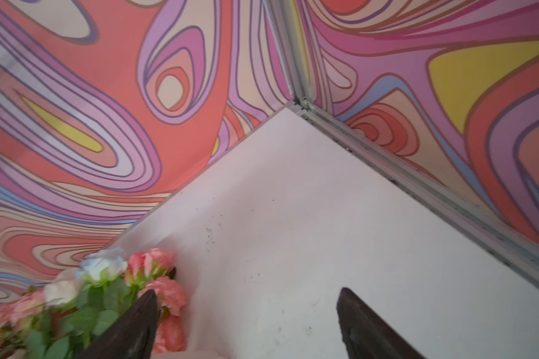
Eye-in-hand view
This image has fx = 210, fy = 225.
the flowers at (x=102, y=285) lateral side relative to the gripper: Left.
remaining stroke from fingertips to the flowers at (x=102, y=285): 19.9cm.
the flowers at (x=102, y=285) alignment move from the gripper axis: 27.1cm to the left, then 24.3cm down.
